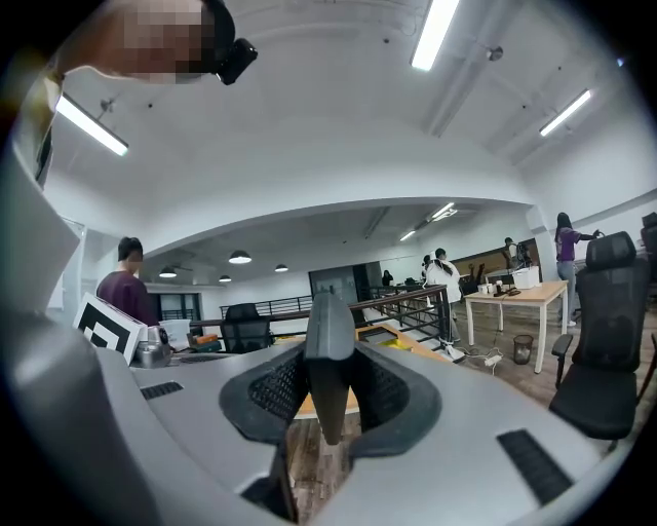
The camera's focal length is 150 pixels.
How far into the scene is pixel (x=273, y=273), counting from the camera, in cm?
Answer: 701.7cm.
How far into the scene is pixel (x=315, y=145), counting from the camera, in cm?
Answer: 194.0cm.
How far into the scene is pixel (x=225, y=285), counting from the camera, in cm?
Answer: 678.4cm.
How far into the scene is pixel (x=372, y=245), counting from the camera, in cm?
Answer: 681.5cm.
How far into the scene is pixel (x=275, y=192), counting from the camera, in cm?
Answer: 185.9cm.
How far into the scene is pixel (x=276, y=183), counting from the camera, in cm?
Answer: 187.2cm.
